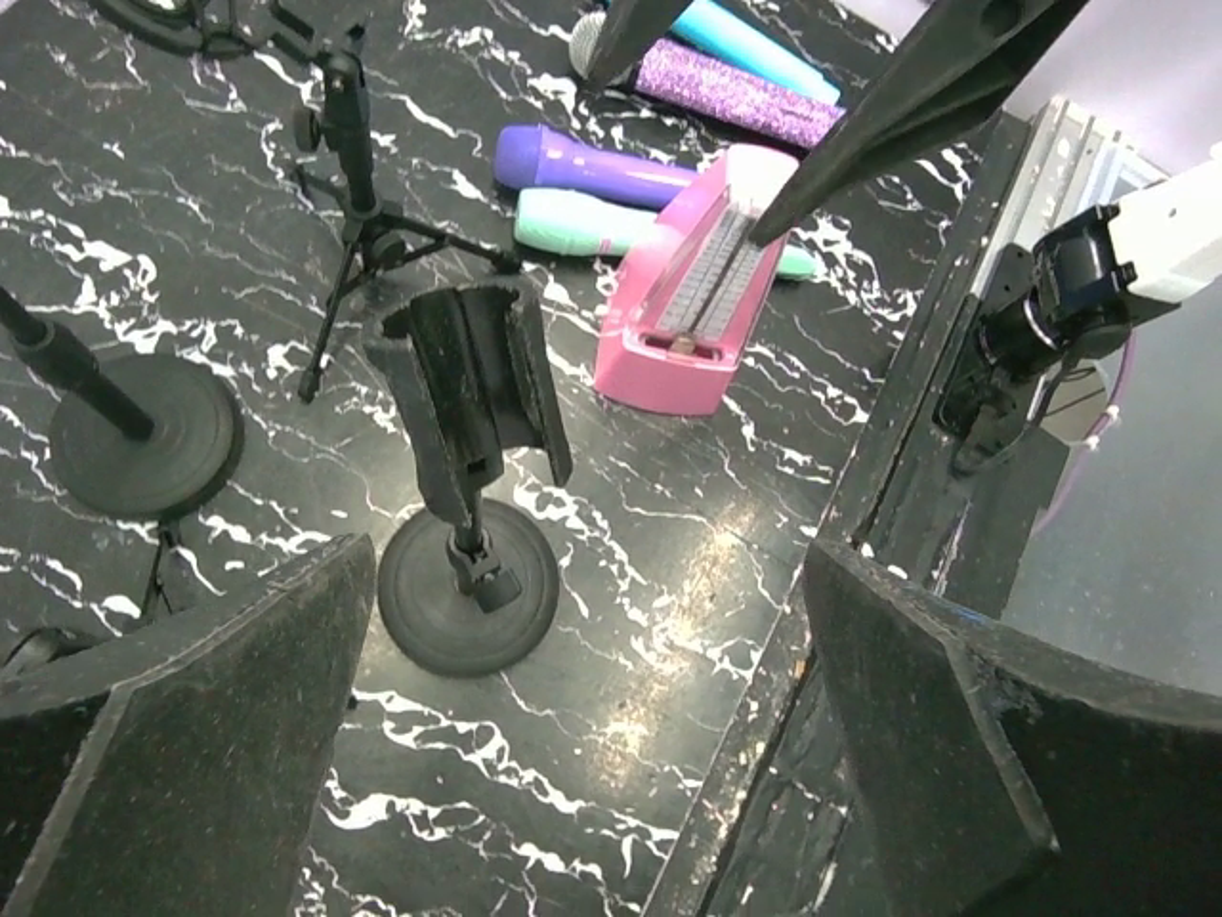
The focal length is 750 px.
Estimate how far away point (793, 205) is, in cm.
21.2
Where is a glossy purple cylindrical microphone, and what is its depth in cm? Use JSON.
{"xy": [676, 75], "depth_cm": 59.6}
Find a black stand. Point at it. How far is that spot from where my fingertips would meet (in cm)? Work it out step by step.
Where the fingertips would meet: at (587, 556), depth ≈ 14.9 cm
Black stand: at (146, 430), depth ≈ 45.0 cm
Ahead = object depth − fingertip depth = 45.0 − 14.9 = 30.1 cm
Right of the fingertips ≈ -27.2 cm
Down from the fingertips ≈ -3.9 cm
Total distance = √(ahead² + right² + down²) = √(30.1² + (-27.2)² + (-3.9)²) = 40.8 cm
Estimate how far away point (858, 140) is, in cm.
19.6
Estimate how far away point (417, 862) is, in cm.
43.6
